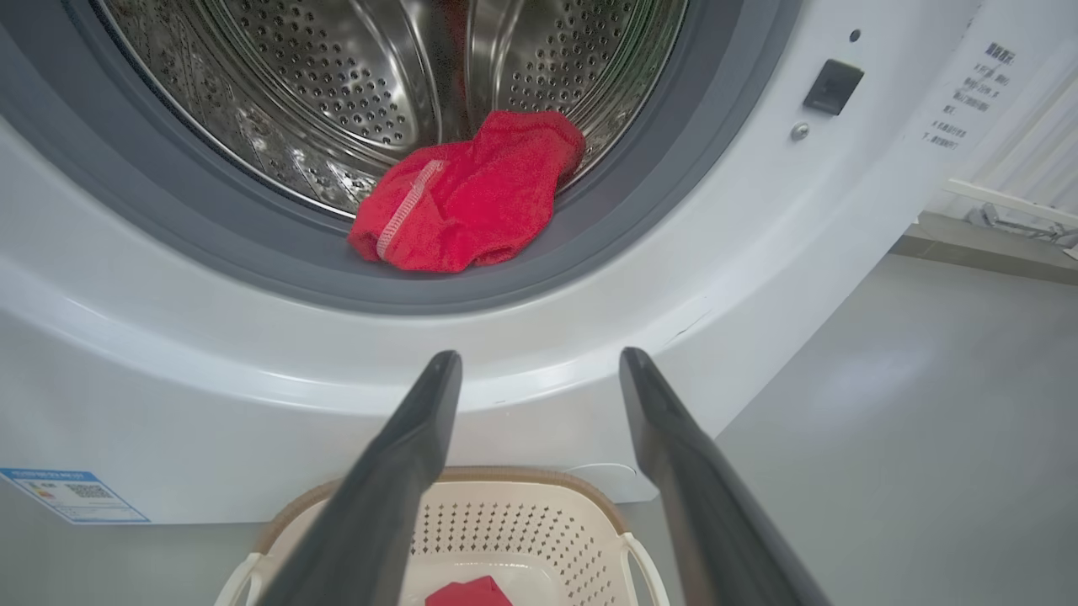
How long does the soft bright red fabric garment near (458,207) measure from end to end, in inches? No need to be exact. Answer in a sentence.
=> The longest side of the soft bright red fabric garment near (458,207) is approximately 6 inches.
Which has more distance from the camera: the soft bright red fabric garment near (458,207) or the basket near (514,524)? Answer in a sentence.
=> Looking at the basket near (514,524) and the soft bright red fabric garment near (458,207), the one further back is the basket.
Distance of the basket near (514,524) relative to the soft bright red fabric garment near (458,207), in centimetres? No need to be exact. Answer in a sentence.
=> As the crow flies, the soft bright red fabric garment near (458,207) to the basket near (514,524) is 32 centimetres.
